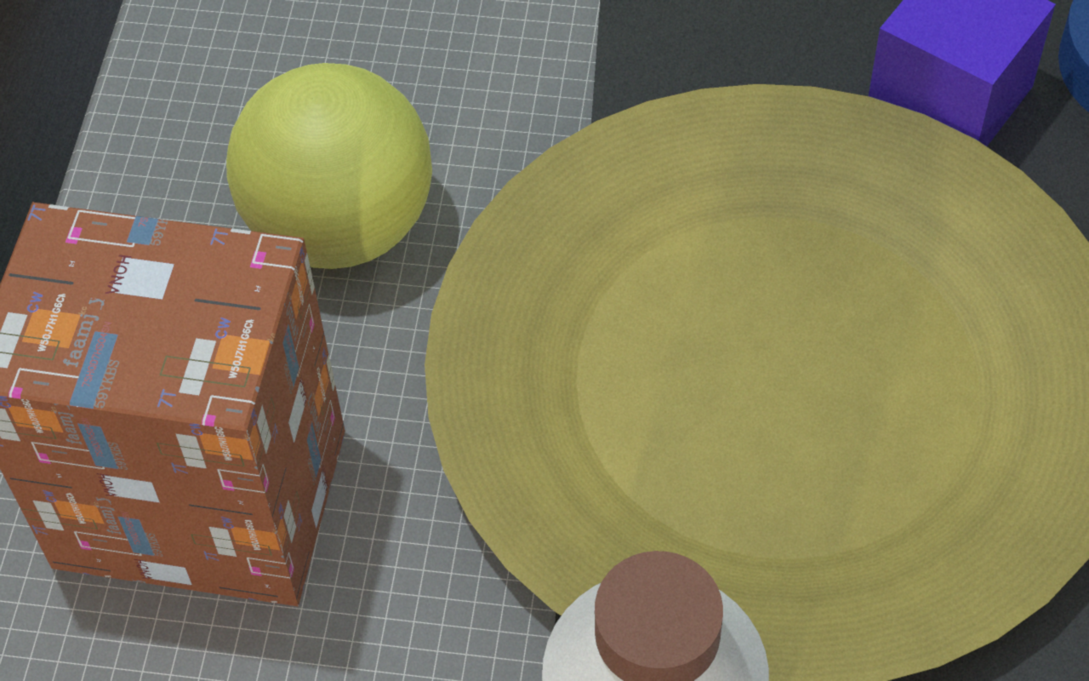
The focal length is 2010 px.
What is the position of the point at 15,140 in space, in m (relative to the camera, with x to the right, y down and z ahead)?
(-0.389, -0.147, 1.474)

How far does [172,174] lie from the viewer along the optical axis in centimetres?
69.6

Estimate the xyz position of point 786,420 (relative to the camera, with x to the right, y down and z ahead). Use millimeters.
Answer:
(76, 25, 629)

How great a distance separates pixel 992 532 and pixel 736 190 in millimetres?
149

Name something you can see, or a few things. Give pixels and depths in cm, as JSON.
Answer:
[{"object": "cube", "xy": [961, 60], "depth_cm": 65.7}, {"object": "box", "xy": [167, 401], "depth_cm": 52.1}]

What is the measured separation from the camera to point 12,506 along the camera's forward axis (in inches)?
24.67

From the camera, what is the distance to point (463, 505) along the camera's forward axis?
1.974ft

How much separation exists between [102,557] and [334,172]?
5.38 inches

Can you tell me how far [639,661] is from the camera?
1.509 feet

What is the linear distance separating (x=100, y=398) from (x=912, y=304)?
270 millimetres

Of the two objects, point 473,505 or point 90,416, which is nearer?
point 90,416

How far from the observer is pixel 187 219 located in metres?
0.686

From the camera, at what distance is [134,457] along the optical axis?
540 mm

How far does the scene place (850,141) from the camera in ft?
2.222

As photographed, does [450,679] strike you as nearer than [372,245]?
Yes

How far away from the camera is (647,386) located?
0.637 metres

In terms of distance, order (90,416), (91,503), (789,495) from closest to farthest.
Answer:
(90,416), (91,503), (789,495)

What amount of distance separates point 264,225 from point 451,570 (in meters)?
0.125
